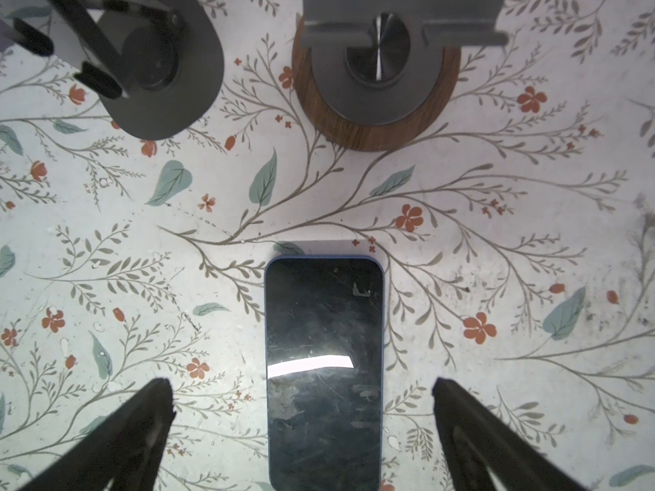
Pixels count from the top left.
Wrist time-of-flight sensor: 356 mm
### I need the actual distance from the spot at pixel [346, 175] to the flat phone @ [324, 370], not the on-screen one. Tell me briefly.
Roughly 11.2 cm.

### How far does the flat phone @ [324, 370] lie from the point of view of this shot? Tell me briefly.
Approximately 17.1 cm.

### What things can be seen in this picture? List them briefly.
Phone, two stands, flower-patterned tabletop, gripper fingers

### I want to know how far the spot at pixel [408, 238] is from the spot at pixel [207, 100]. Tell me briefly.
Straight line: 14.7 cm.

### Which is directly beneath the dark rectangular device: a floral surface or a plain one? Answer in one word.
Floral

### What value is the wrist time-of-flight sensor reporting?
356 mm

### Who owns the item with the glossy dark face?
Can't tell from the photo

